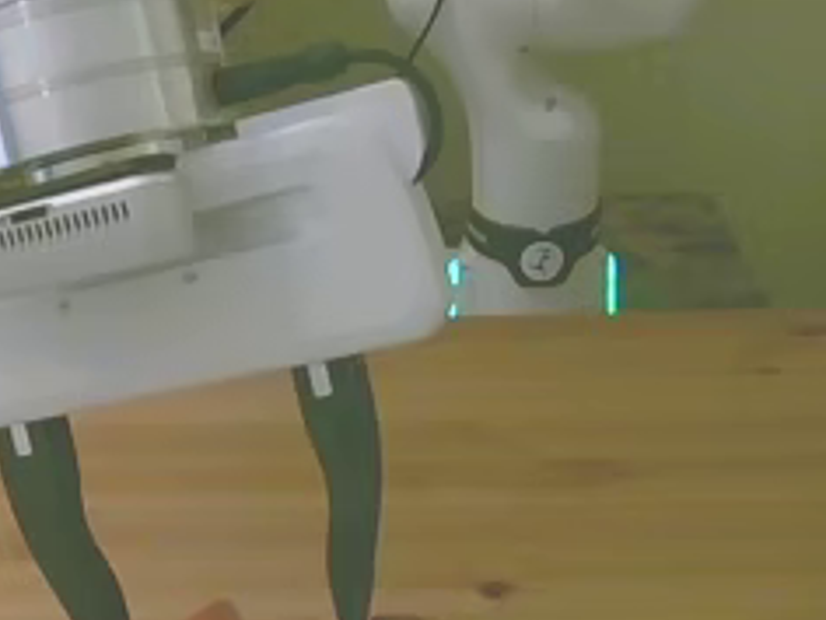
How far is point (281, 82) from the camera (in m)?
0.42
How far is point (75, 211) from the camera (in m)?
0.42
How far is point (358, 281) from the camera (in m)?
0.41
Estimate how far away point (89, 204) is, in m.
0.42
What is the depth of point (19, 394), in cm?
45.4
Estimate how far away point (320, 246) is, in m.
0.42
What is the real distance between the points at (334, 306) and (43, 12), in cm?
12.1
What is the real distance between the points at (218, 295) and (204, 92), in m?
0.06
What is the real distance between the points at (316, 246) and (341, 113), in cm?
4.0
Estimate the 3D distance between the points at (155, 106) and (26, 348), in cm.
9.4
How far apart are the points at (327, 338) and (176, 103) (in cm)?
8.4
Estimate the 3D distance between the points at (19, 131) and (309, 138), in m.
0.09
